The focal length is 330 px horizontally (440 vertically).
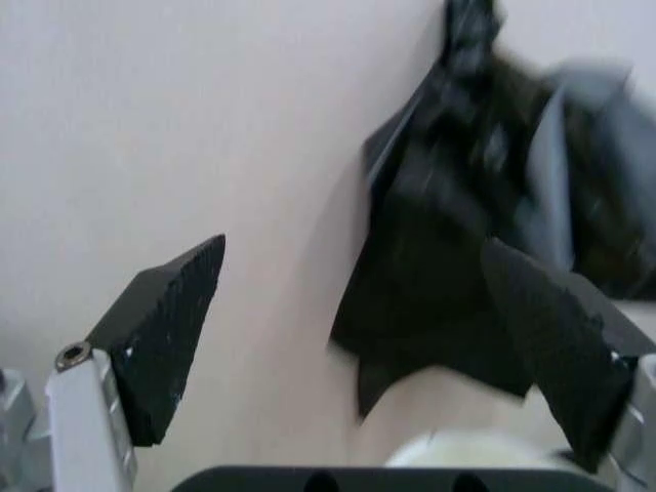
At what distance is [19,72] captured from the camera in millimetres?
344

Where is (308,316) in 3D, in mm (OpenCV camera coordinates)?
(-28, 75, 478)

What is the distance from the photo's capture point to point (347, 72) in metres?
0.406

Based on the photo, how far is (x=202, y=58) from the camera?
0.373m

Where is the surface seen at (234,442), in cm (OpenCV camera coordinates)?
(-14.4, 22.5, 50.7)

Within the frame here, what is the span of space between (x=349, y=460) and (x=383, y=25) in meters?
0.500

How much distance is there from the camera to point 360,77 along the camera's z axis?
41.0cm

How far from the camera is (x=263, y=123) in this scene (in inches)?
15.86

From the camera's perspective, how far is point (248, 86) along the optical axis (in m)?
0.389

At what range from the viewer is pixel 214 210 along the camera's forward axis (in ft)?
1.369

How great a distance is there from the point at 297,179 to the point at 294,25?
0.135m

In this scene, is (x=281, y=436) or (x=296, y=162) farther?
(x=281, y=436)

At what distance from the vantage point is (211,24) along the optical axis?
0.366m

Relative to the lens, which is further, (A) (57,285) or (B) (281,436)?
(B) (281,436)

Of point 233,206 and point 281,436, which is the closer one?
point 233,206

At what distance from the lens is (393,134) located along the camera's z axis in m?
0.377

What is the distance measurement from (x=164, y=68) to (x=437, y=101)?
31.0 cm

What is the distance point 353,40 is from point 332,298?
0.256 m

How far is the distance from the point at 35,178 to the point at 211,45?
0.230 m

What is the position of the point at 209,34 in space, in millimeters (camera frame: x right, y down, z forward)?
(-132, -178, 368)

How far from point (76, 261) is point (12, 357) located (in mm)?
128
